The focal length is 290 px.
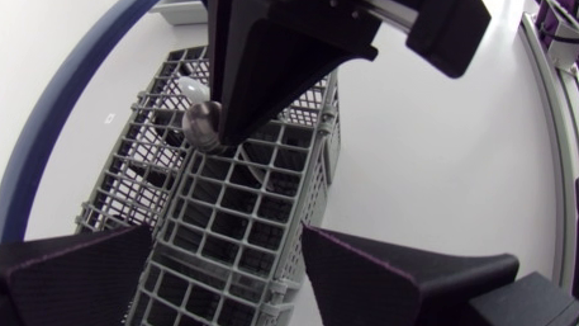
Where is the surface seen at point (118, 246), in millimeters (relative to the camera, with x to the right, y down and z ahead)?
(-50, 26, 72)

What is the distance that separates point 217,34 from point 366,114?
8.38 inches

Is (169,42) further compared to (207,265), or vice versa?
(169,42)

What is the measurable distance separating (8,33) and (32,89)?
0.146 m

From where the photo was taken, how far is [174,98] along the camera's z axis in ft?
0.656

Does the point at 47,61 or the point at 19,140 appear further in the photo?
the point at 47,61

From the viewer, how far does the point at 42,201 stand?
1.099ft

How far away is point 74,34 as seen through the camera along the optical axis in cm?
49.0

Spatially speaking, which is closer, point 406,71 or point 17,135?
point 406,71

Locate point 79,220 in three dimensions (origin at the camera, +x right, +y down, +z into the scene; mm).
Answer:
(-146, 42, 160)

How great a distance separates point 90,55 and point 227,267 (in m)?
0.114

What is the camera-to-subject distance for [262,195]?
0.150m

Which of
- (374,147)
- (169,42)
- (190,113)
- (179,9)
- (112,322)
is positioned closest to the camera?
(112,322)

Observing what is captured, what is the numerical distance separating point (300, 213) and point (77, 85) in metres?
0.116

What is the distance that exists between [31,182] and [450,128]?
13.29 inches

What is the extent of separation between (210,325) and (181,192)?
0.077 metres

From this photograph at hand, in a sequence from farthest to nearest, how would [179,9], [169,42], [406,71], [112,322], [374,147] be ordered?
1. [169,42]
2. [179,9]
3. [406,71]
4. [374,147]
5. [112,322]

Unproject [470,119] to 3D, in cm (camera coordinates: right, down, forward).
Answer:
(20.7, -4.6, 27.6)

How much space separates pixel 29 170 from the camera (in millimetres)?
64

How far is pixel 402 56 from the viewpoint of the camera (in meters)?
0.330

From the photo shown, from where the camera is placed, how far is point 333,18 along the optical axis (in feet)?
0.271

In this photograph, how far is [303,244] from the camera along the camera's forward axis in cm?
11.2

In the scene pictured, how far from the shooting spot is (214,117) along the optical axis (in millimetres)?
139
